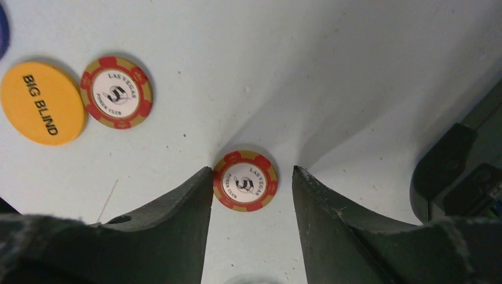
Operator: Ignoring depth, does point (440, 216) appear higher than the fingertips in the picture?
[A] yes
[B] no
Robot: [B]
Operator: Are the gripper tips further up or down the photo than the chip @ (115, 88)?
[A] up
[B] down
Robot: [B]
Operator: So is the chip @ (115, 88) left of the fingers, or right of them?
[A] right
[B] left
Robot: [B]
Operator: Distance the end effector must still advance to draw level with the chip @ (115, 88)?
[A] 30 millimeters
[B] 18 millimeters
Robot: [A]
